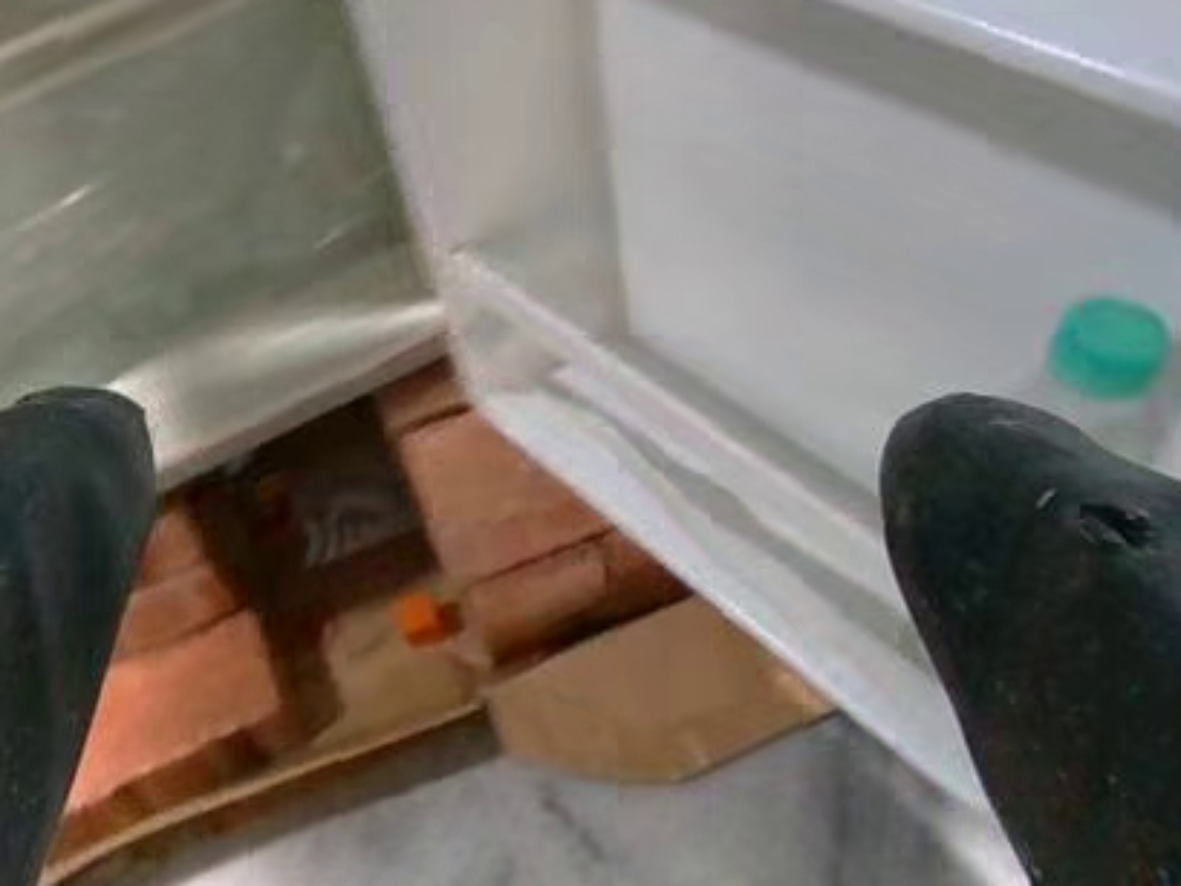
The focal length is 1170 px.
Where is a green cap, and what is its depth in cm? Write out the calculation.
Position in the image: (1110, 350)
Opposite edges: (1108, 298), (1108, 396)
Size in pixels = 396 - 298 = 98 px
True size ≈ 3.3 cm
Distance = focal length × true size / size in pixels = 1170 × 3.3 / 98 = 39.4 cm
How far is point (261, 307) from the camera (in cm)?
80.9
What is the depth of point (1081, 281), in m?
0.39
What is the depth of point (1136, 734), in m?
0.07
